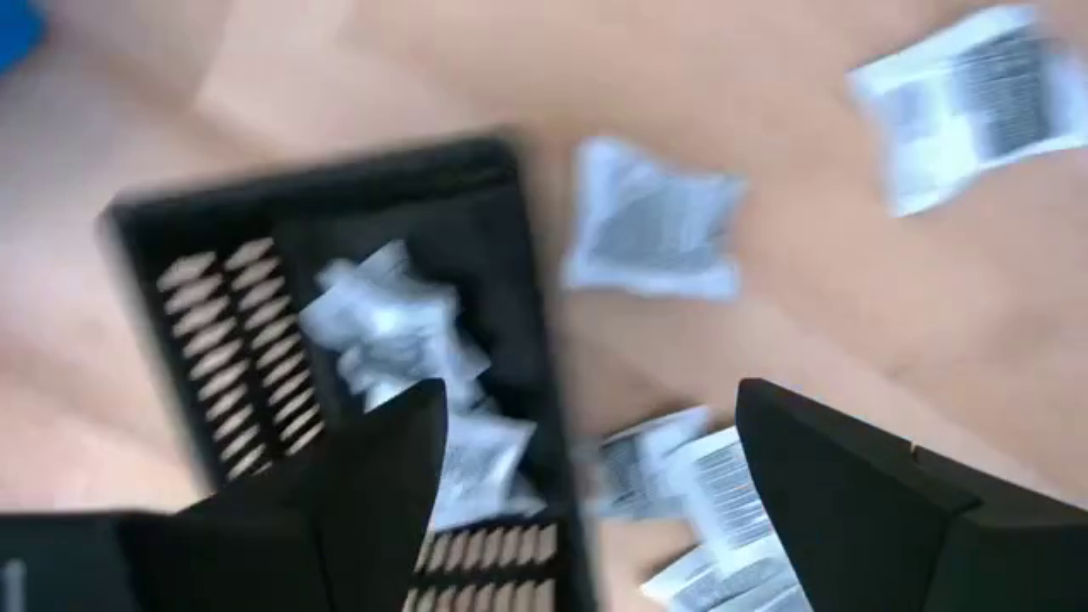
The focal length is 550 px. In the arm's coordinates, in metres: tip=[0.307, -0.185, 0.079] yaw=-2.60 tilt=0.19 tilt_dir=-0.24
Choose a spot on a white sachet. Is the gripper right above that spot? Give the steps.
White sachet: at (655, 209)
Going straight down, the gripper lands at: (612, 314)
Gap right in the picture ≈ 0.013 m
Gap up in the picture ≈ 0.037 m
Picture right, in the arm's axes = (cos(yaw), sin(yaw)) = (cos(-2.60), sin(-2.60)) = (-0.857, -0.516)
Picture up, in the arm's axes = (-sin(yaw), cos(yaw)) = (0.516, -0.857)
Move = gap right * picture right + gap up * picture up = 0.013 * (-0.857, -0.516) + 0.037 * (0.516, -0.857) = (0.008, -0.038) m
New position = tip + move = (0.307, -0.185) + (0.008, -0.038) = (0.315, -0.223) m
Distance to move = sqrt(0.008^2 + (-0.038)^2) = 0.039 m
Lined up (within 0.02 m)? 0.039 >= 0.02, so no
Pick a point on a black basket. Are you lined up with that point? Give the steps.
Black basket: at (228, 245)
Going straight down, the gripper lands at: (612, 314)
Gap right in the picture ≈ -0.118 m
Gap up in the picture ≈ 0.027 m
Picture right, in the arm's axes = (cos(yaw), sin(yaw)) = (cos(-2.60), sin(-2.60)) = (-0.857, -0.516)
Picture up, in the arm's axes = (-sin(yaw), cos(yaw)) = (0.516, -0.857)
Move = gap right * picture right + gap up * picture up = -0.118 * (-0.857, -0.516) + 0.027 * (0.516, -0.857) = (0.115, 0.038) m
New position = tip + move = (0.307, -0.185) + (0.115, 0.038) = (0.422, -0.147) m
Distance to move = sqrt(0.115^2 + 0.038^2) = 0.121 m
Lined up (within 0.02 m)? 0.121 >= 0.02, so no
